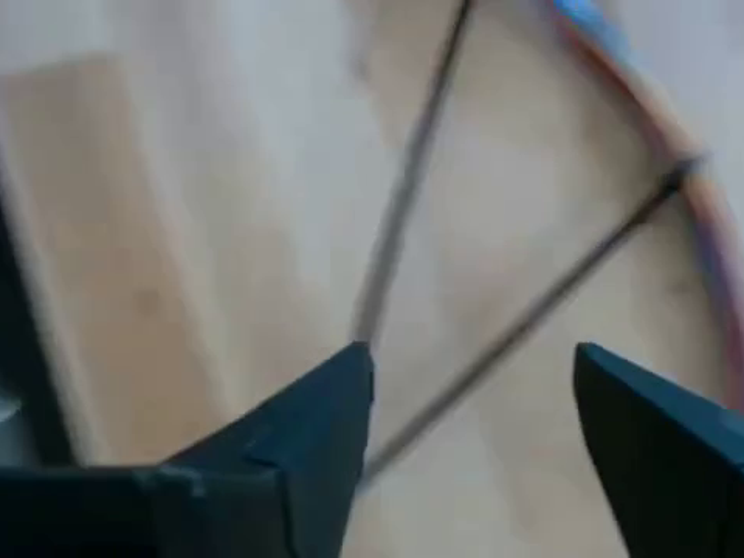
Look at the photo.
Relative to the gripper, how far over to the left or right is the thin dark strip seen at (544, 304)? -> Just about 3.2 centimeters right.
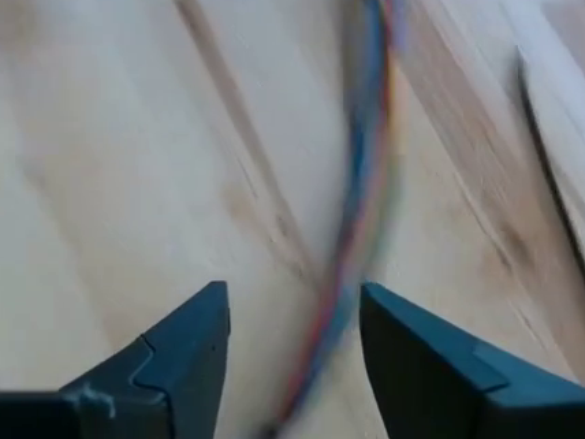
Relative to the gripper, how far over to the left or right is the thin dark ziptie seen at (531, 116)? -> Just about 12.6 centimeters right.
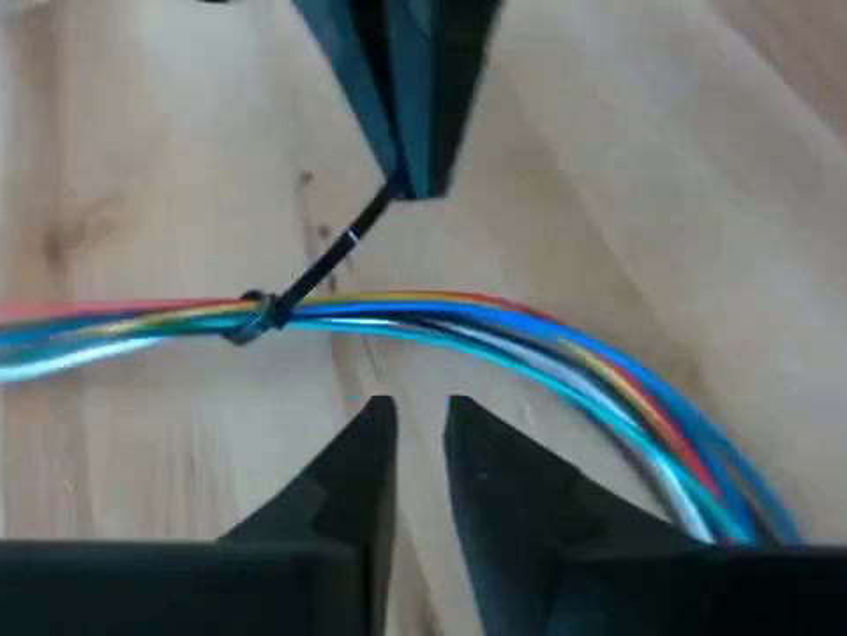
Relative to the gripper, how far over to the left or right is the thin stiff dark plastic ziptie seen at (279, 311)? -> Just about 3.8 centimeters left.
